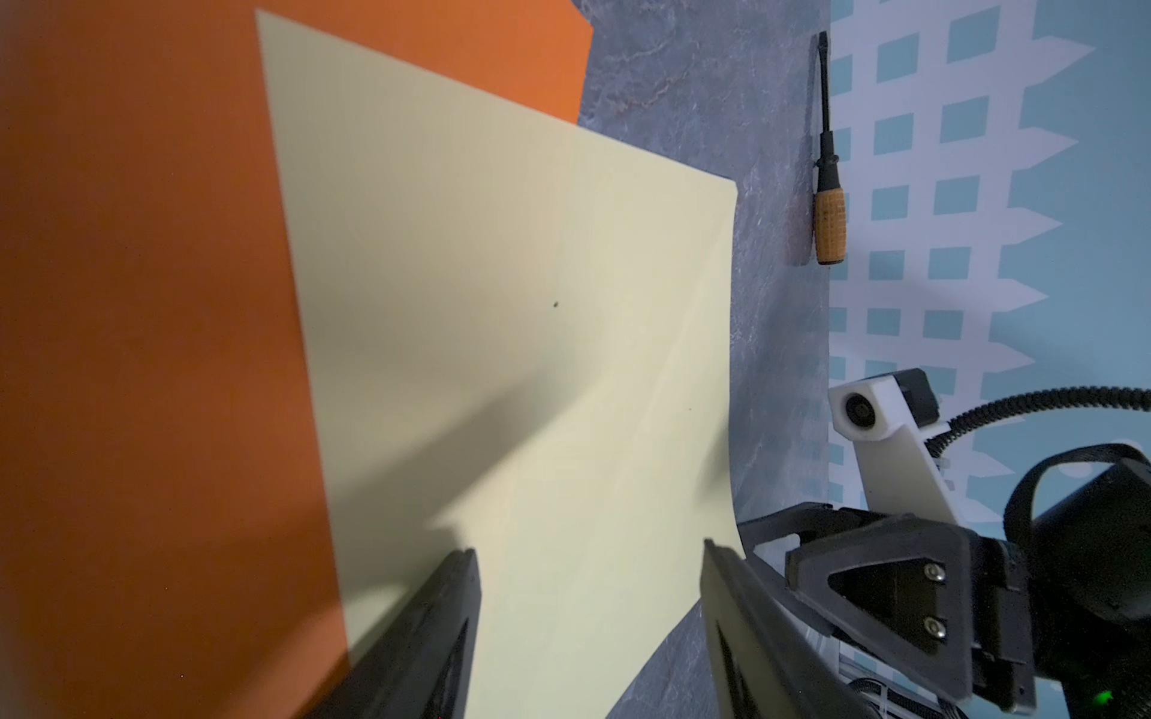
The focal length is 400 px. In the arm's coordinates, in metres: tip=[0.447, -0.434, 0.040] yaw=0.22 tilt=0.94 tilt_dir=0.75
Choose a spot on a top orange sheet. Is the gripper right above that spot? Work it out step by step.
Top orange sheet: at (169, 600)
Spot straight below the gripper: (515, 541)
Error right in the image: about -0.066 m
Error up in the image: about 0.018 m (measured parallel to the ground, though from here the point appears below the landing spot)
Image right, in the arm's axes = (cos(yaw), sin(yaw)) = (cos(0.22), sin(0.22)) = (0.976, 0.218)
Image up, in the arm's axes = (-sin(yaw), cos(yaw)) = (-0.218, 0.976)
Move = error right * image right + error up * image up = -0.066 * (0.976, 0.218) + 0.018 * (-0.218, 0.976) = (-0.068, 0.003) m
New position = tip + move = (0.447, -0.434) + (-0.068, 0.003) = (0.379, -0.431) m
Length of the move = sqrt((-0.068)^2 + 0.003^2) = 0.068 m
Lined up (within 0.02 m)? 0.068 >= 0.02, so no
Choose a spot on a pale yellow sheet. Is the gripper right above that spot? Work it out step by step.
Pale yellow sheet: at (513, 256)
Spot straight below the gripper: (515, 541)
Error right in the image: about -0.002 m
Error up in the image: about 0.072 m
Image right, in the arm's axes = (cos(yaw), sin(yaw)) = (cos(0.22), sin(0.22)) = (0.976, 0.218)
Image up, in the arm's axes = (-sin(yaw), cos(yaw)) = (-0.218, 0.976)
Move = error right * image right + error up * image up = -0.002 * (0.976, 0.218) + 0.072 * (-0.218, 0.976) = (-0.018, 0.070) m
New position = tip + move = (0.447, -0.434) + (-0.018, 0.070) = (0.429, -0.364) m
Length of the move = sqrt((-0.018)^2 + 0.070^2) = 0.072 m
Lined up (within 0.02 m)? 0.072 >= 0.02, so no
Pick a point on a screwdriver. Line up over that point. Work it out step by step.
Screwdriver: at (829, 193)
Spot straight below the gripper: (515, 541)
Error right in the image: about 0.306 m
Error up in the image: about 0.155 m
Image right, in the arm's axes = (cos(yaw), sin(yaw)) = (cos(0.22), sin(0.22)) = (0.976, 0.218)
Image up, in the arm's axes = (-sin(yaw), cos(yaw)) = (-0.218, 0.976)
Move = error right * image right + error up * image up = 0.306 * (0.976, 0.218) + 0.155 * (-0.218, 0.976) = (0.265, 0.218) m
New position = tip + move = (0.447, -0.434) + (0.265, 0.218) = (0.712, -0.216) m
Length of the move = sqrt(0.265^2 + 0.218^2) = 0.343 m
Lined up before moving (within 0.02 m)? 0.343 >= 0.02, so no
